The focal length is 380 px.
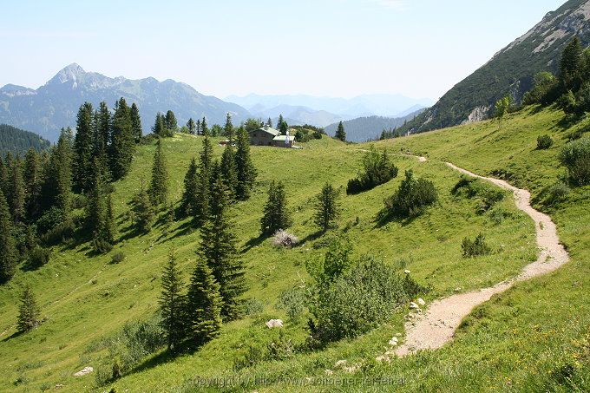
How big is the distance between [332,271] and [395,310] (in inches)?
196

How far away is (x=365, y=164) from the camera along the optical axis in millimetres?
61469

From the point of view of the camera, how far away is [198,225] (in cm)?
7125

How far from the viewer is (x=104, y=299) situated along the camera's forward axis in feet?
174

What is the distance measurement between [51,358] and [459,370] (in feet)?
138

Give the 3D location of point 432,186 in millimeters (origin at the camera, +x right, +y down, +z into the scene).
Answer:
(15785, -1095, 43875)

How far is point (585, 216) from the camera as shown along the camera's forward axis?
27.3 m

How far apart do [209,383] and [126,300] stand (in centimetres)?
3902

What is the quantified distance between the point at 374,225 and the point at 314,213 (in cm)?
1221

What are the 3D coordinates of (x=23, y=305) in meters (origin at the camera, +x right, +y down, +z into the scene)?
(-36.91, 14.88, 52.03)

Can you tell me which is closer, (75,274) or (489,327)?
(489,327)

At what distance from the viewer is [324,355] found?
16.2 m

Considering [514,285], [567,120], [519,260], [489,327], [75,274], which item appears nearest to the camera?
[489,327]

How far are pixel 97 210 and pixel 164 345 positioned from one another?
191 feet

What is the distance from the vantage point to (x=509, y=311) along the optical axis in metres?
16.0

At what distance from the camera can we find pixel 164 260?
190 feet

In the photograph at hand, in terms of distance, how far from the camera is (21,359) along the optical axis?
43000mm

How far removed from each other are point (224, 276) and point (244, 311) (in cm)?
319

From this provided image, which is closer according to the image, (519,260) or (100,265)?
(519,260)

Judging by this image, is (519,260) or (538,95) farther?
(538,95)

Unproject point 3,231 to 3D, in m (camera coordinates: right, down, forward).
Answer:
(-56.35, 6.72, 74.00)

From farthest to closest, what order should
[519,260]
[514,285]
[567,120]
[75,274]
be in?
1. [75,274]
2. [567,120]
3. [519,260]
4. [514,285]

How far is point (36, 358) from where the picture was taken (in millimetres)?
41125
